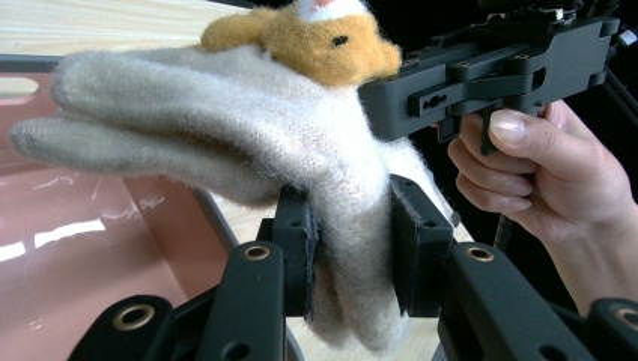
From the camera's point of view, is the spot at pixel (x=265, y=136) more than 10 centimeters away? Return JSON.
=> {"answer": false}
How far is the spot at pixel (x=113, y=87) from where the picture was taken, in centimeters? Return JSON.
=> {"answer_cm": 9.0}
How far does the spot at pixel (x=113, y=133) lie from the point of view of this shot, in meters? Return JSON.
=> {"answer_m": 0.093}
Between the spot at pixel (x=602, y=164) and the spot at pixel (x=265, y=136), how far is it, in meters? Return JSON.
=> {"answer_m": 0.180}
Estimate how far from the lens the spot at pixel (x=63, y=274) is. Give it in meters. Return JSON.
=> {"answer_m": 0.223}
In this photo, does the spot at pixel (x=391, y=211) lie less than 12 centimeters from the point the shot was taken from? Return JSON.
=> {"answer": true}
